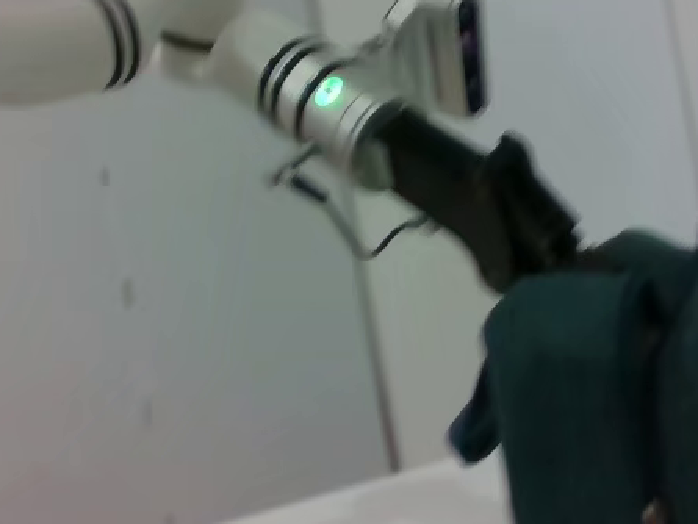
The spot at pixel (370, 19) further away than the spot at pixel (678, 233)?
Yes.
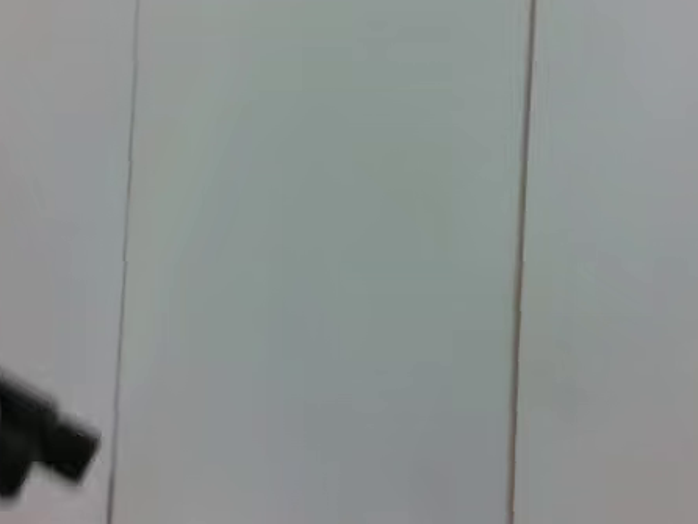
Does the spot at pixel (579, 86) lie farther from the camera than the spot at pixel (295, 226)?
No.
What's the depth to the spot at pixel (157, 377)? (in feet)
2.4 ft.
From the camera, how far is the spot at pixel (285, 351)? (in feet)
2.1 ft.
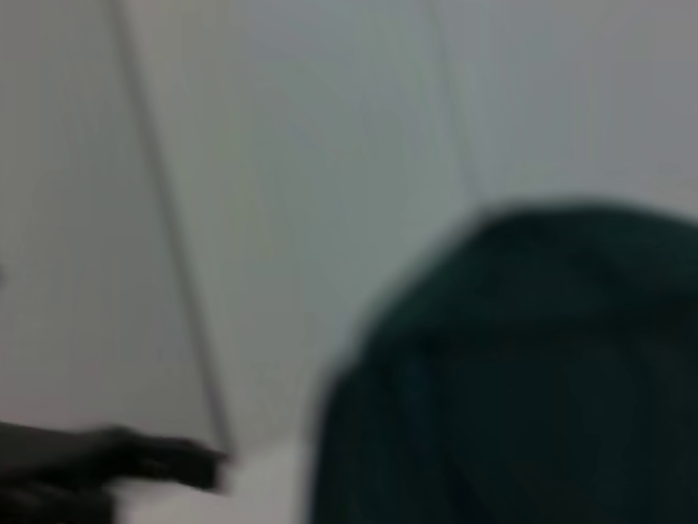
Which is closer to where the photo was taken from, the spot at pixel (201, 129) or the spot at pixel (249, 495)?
The spot at pixel (249, 495).
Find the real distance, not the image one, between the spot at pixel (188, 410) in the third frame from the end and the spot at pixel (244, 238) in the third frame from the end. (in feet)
0.9 ft.
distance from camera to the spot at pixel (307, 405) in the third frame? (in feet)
4.2 ft.
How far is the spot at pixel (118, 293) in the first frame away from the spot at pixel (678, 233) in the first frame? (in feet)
3.1 ft.
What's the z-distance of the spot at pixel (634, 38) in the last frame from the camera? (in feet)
2.2 ft.
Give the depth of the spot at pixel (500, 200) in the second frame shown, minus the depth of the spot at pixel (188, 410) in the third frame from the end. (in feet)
-3.2 ft.
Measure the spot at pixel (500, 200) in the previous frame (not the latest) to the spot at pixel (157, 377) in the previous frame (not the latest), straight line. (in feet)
1.1 ft.
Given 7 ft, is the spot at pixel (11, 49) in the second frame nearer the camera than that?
Yes.
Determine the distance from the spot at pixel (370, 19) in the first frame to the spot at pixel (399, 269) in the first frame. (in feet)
1.2 ft.
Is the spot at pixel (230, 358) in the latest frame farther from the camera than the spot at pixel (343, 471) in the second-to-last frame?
Yes.
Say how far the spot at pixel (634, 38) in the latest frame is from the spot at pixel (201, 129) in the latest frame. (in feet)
2.7 ft.
